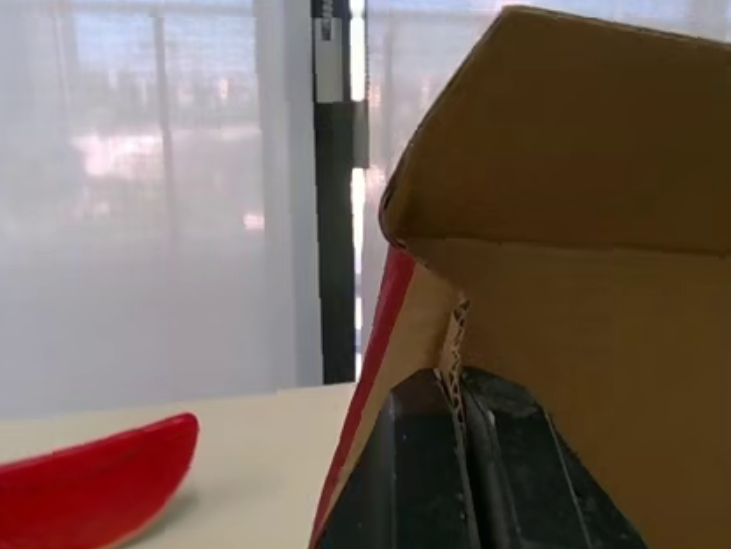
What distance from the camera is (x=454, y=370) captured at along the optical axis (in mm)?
90

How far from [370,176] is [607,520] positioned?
712mm

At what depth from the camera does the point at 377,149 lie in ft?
2.48

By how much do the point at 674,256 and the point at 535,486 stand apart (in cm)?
8.8

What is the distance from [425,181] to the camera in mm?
105

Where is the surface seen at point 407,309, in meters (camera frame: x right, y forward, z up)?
(0.006, 0.099, -0.005)

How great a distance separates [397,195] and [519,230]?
0.083ft

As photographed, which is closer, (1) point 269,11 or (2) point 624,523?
(2) point 624,523

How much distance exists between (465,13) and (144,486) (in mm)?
564

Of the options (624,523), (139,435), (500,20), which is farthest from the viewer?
(139,435)

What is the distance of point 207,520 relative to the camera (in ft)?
1.36

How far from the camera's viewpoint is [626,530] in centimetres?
6.2

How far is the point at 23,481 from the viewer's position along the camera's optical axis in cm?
35.6

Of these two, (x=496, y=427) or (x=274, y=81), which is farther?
(x=274, y=81)

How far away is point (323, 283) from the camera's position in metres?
0.77

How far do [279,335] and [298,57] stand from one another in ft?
0.99

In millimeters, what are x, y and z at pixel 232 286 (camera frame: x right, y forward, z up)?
(-146, 774, -15)

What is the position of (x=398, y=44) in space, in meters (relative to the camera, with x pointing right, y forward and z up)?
(0.035, 0.727, 0.232)

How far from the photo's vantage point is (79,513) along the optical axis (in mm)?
370

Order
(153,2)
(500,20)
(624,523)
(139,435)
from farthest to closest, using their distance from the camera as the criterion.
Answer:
(153,2)
(139,435)
(500,20)
(624,523)

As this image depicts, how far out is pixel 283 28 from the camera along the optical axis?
705mm

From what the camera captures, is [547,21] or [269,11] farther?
[269,11]

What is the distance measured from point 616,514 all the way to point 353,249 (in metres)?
0.71
